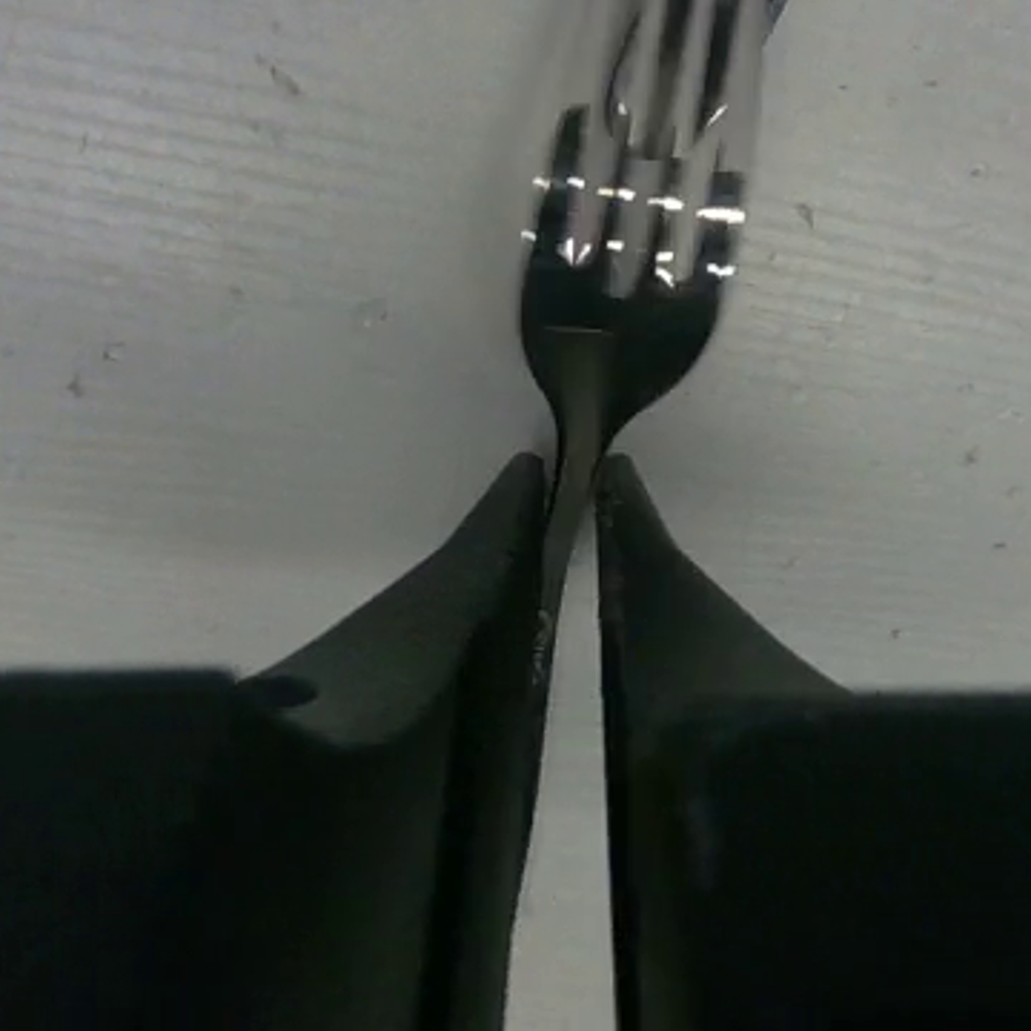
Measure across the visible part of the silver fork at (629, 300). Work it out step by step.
Actual size ≈ 2.4 cm
Endpoints: (523, 283), (718, 315)
Size in pixels = √((718 − 523)² + (315 − 283)²) = 198 px
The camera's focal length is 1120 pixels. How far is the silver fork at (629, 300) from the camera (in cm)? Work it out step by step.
Depth = focal length × actual size ÷ size in pixels = 1120 × 2.4 ÷ 198 = 13.6 cm
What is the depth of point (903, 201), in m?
0.137
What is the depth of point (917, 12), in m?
0.127
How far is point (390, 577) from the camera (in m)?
0.155
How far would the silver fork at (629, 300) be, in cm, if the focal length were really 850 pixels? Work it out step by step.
Depth = focal length × actual size ÷ size in pixels = 850 × 2.4 ÷ 198 = 10.3 cm
